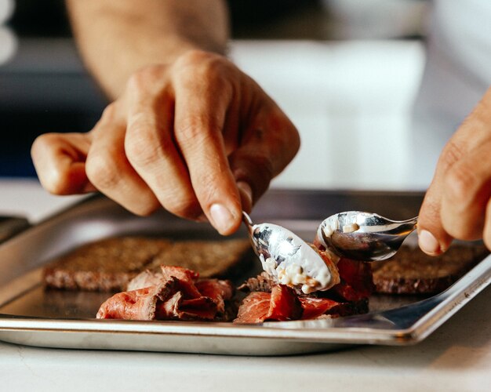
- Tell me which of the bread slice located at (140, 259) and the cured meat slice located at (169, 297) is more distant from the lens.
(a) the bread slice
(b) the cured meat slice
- (a)
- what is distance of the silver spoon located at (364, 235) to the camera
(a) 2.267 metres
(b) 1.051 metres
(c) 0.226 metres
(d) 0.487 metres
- (d)
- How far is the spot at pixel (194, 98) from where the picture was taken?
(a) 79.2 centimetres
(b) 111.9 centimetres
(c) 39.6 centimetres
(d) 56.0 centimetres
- (d)
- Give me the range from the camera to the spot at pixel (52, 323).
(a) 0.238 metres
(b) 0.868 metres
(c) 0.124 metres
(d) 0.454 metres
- (d)
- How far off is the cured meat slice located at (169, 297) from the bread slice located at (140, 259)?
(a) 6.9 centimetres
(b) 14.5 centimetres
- (b)
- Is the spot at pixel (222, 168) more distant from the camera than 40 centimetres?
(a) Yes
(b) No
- (a)
